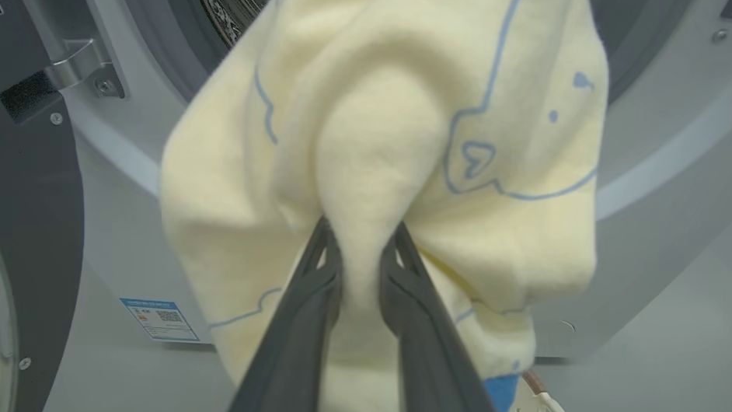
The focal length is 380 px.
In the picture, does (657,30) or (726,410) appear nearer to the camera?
(657,30)

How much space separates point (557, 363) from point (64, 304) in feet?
1.833

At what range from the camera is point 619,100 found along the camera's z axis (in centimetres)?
25.4

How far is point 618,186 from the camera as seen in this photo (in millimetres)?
300

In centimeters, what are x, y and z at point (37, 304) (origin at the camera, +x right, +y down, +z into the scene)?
(-19.3, 5.8, 22.0)

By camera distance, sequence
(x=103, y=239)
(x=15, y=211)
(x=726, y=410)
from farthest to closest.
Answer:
1. (x=726, y=410)
2. (x=103, y=239)
3. (x=15, y=211)

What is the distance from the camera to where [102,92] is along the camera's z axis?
244 millimetres

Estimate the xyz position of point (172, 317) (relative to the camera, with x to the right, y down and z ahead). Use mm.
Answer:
(-219, 126, 438)

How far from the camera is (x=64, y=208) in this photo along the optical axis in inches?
8.86

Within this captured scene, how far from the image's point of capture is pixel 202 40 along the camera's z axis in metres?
0.246

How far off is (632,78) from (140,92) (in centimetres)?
32.4

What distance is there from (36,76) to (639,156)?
40.5cm

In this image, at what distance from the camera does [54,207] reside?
0.715ft

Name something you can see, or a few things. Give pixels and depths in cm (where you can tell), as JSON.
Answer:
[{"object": "pale cream-yellow bear-print garment", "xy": [392, 115]}, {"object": "round glossy black-rimmed door", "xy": [43, 223], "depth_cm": 21.2}]

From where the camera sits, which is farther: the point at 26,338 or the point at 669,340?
the point at 669,340

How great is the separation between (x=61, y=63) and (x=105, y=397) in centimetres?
45.0

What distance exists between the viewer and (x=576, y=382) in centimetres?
52.0

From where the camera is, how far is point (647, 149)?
0.278 meters
